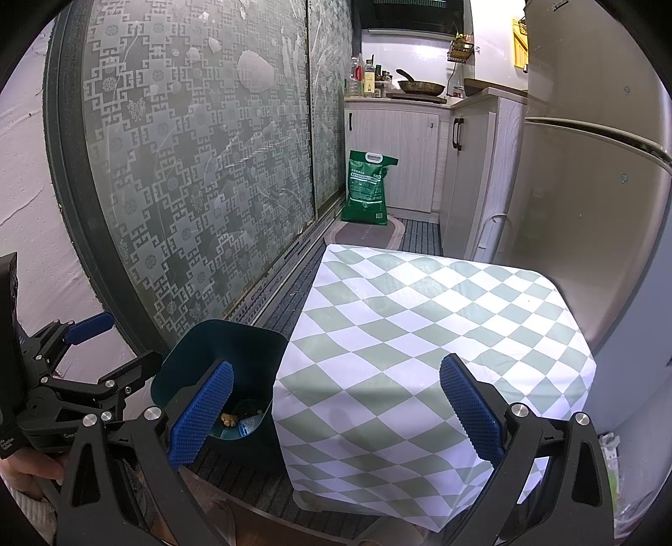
| farthest of pixel (147, 124) and pixel (523, 331) | pixel (147, 124) |
| camera-to-pixel (336, 186) distance | 148.5 centimeters |
| pixel (169, 271) range from camera | 45.7 centimeters |
